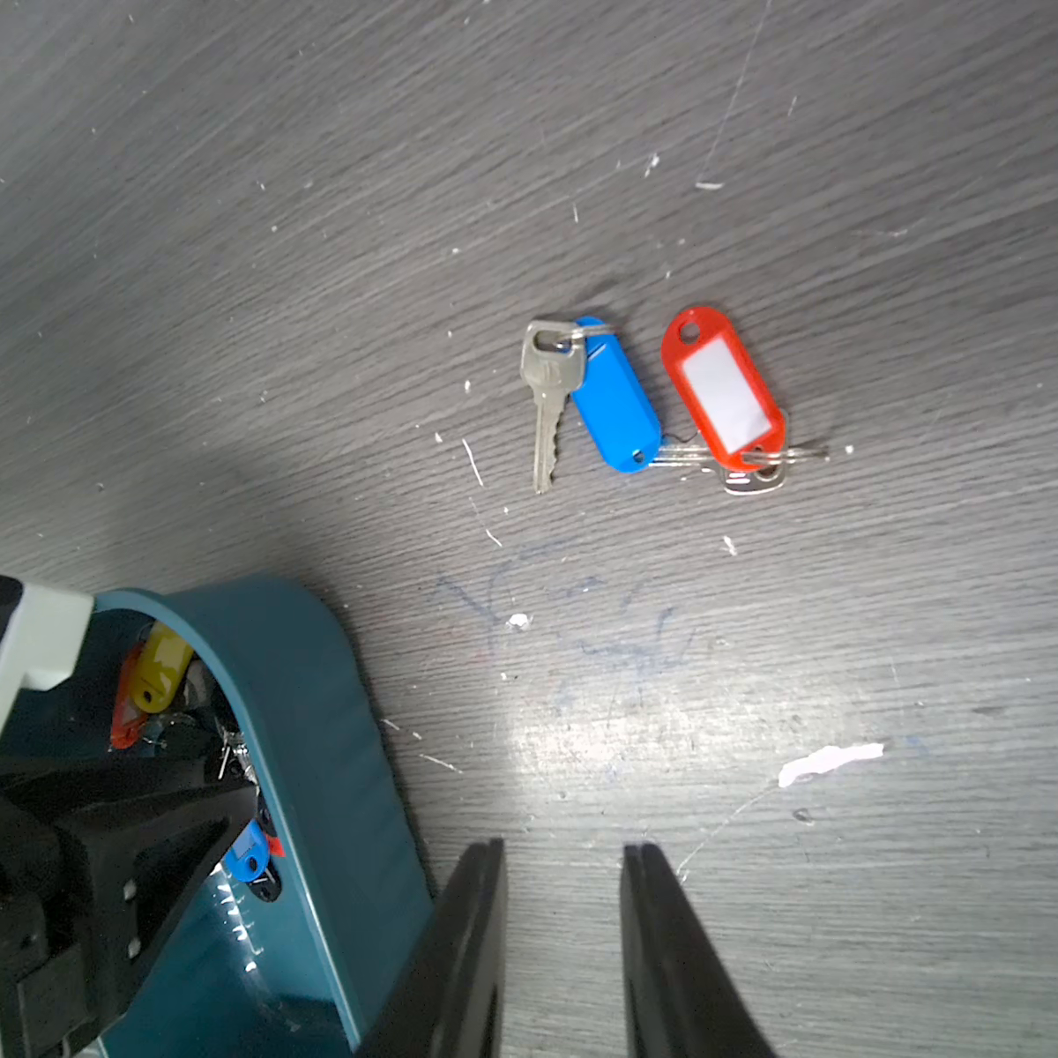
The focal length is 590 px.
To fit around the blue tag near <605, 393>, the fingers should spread 2 cm.
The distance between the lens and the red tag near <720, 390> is 18 cm.
